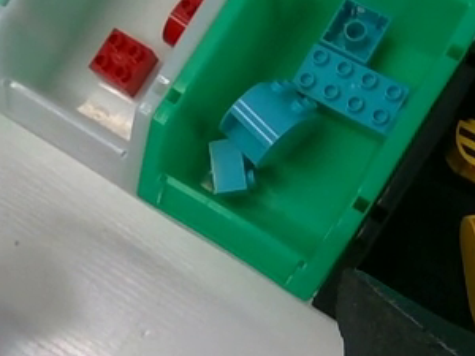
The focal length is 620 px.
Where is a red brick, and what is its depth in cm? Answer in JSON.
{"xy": [124, 62], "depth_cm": 40.4}
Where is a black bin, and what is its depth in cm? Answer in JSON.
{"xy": [404, 193], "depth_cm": 30.0}
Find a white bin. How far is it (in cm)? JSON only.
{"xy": [70, 121], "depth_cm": 37.8}
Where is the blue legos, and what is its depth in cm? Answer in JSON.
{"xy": [355, 90], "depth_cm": 37.0}
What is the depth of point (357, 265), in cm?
31.1
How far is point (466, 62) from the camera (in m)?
0.304
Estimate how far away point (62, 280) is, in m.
0.414
